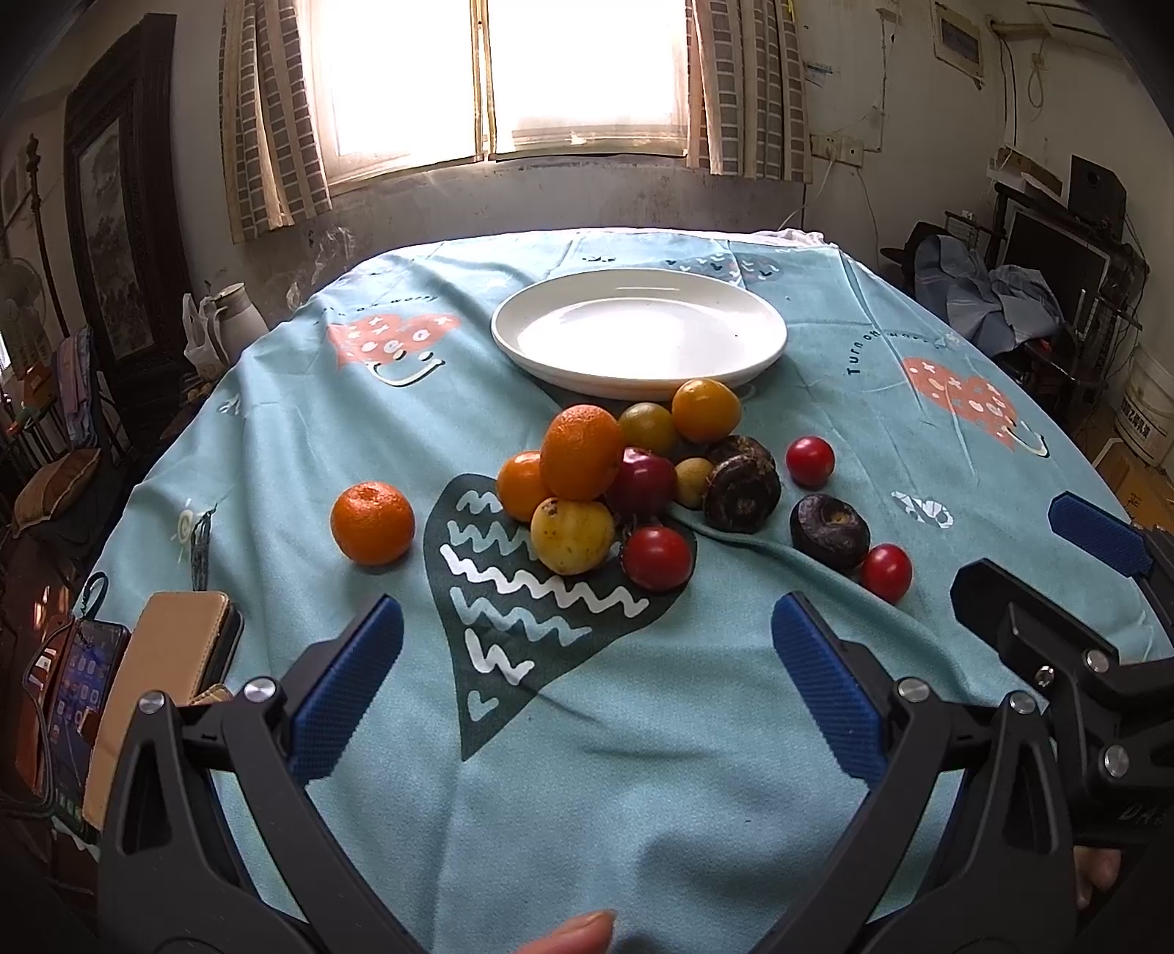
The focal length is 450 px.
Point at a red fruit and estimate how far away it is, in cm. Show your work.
Pixel: (654, 558)
Edge pixels: (621, 559), (692, 559)
Apparent size = 692 - 621 = 71 px
Physical size ≈ 3.3 cm
Depth = focal length · physical size / apparent size = 450 · 3.3 / 71 = 20.9 cm
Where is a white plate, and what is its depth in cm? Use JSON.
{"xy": [613, 332], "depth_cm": 40.3}
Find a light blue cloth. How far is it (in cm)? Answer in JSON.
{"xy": [666, 783], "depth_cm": 13.2}
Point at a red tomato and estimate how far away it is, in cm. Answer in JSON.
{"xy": [808, 459], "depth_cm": 24.6}
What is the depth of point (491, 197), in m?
1.066
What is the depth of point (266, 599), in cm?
17.7
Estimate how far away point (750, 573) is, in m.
0.207
